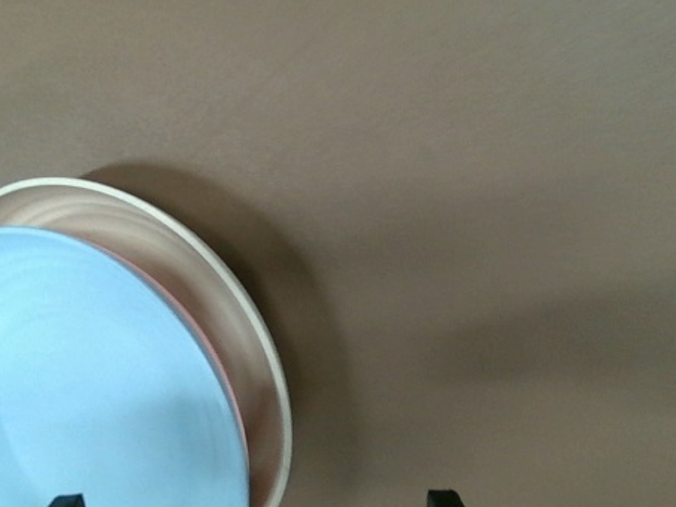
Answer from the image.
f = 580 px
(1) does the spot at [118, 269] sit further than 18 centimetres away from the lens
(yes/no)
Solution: yes
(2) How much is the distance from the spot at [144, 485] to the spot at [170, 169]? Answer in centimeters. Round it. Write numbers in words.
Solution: fourteen centimetres
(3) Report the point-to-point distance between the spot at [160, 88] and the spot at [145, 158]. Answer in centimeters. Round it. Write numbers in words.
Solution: three centimetres
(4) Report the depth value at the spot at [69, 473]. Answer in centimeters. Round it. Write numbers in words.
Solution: twenty-six centimetres
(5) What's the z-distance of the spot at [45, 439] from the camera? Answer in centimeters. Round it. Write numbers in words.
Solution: twenty-six centimetres
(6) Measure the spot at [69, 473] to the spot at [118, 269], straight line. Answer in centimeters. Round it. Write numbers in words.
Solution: twelve centimetres
